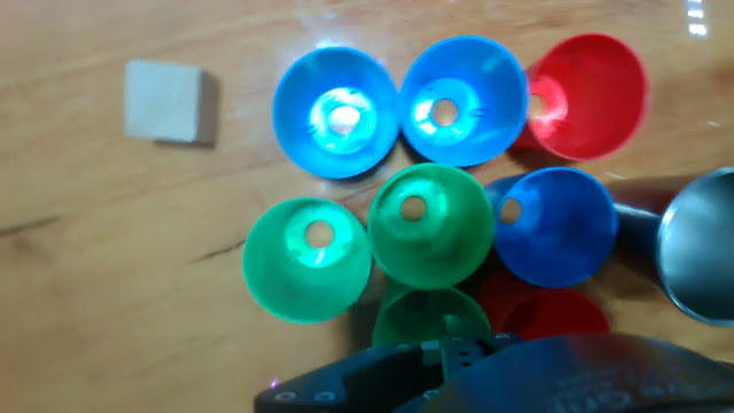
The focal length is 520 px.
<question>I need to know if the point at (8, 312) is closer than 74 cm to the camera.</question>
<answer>yep</answer>
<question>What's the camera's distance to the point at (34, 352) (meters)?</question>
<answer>0.408 m</answer>
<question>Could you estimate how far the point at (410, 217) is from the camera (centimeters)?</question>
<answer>40.9 cm</answer>
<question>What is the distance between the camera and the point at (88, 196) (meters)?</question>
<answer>0.399 m</answer>
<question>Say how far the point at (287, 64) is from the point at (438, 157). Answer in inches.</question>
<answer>5.4 in</answer>
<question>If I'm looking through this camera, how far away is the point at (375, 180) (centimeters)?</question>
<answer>40.7 cm</answer>
